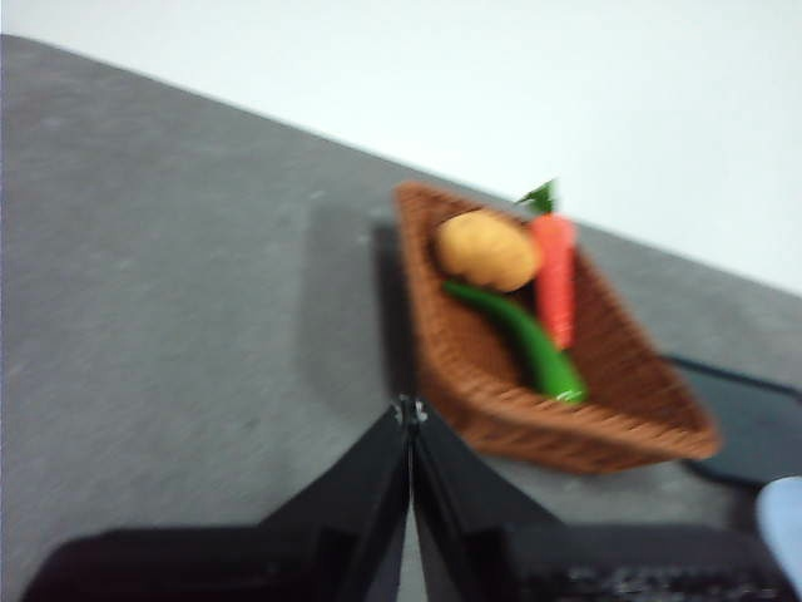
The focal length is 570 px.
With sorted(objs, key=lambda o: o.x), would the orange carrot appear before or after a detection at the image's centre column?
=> After
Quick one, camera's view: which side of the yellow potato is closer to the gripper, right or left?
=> Left
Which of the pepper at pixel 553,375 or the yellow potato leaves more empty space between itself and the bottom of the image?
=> The yellow potato
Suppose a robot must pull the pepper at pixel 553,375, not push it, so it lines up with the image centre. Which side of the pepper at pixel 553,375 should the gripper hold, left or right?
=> Left
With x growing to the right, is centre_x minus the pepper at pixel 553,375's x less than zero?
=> Yes
